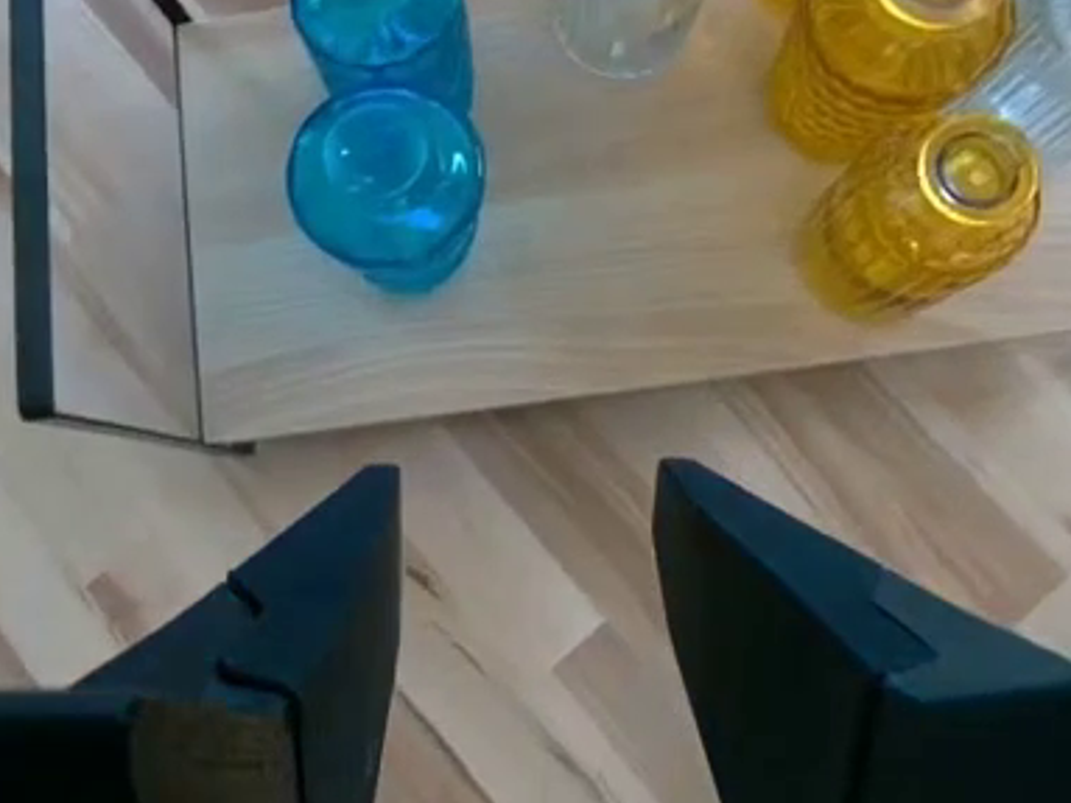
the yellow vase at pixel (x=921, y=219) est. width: 0.056 m
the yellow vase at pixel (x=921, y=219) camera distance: 0.291 m
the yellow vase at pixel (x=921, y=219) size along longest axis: 0.097 m
